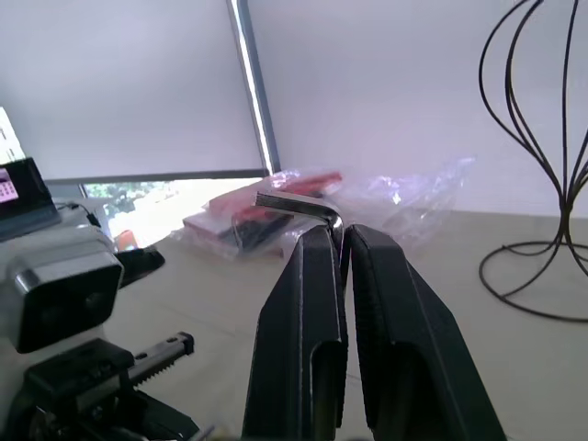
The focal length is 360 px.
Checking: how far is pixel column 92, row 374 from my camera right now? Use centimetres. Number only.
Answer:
15.6
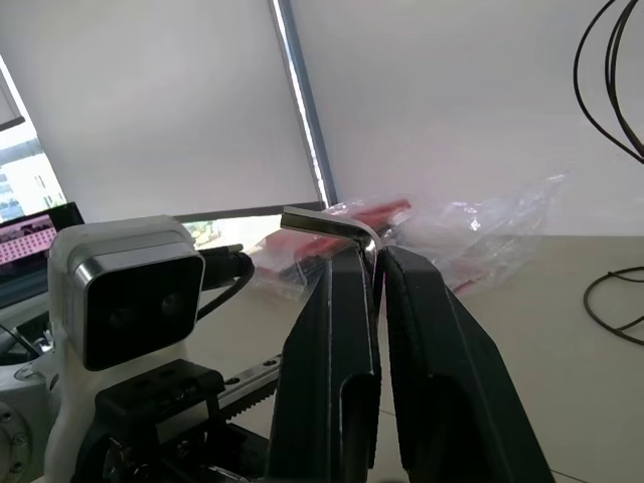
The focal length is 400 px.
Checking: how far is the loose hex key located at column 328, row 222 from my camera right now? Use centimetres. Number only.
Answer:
10.6
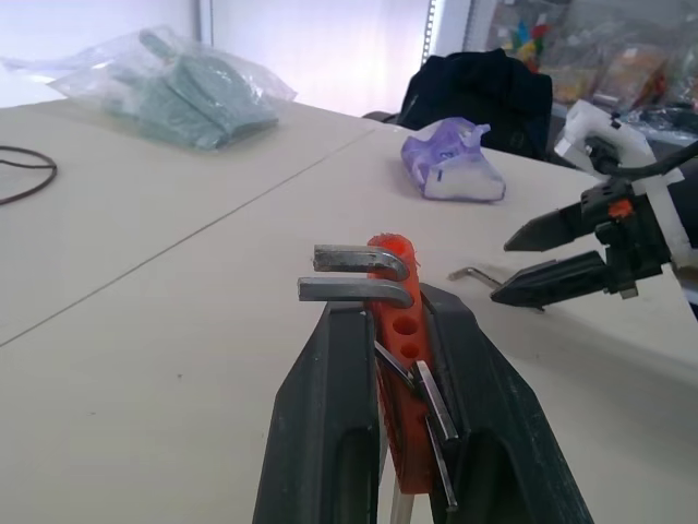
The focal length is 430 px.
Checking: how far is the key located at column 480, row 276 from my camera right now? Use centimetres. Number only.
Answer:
33.2
